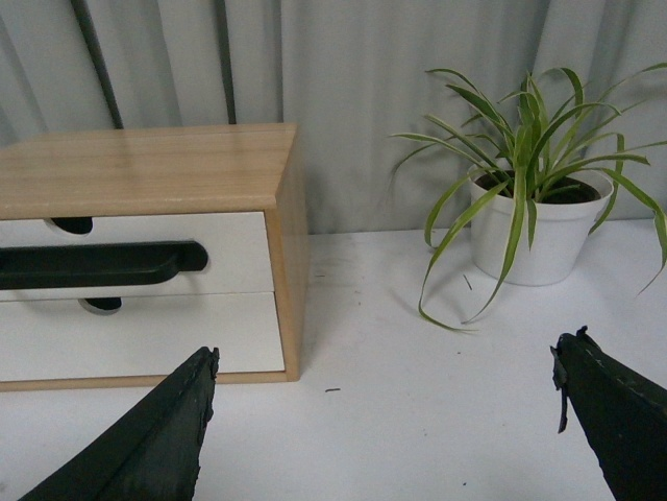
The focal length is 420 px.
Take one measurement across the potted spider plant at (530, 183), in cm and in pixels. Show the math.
Physical size ≈ 29.5 cm
Edge pixels: (528, 74), (533, 284)
Size in pixels = sqrt((533 - 528)^2 + (284 - 74)^2) = 210 px
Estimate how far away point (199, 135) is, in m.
0.528
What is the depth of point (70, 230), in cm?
35.2
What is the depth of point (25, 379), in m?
0.435
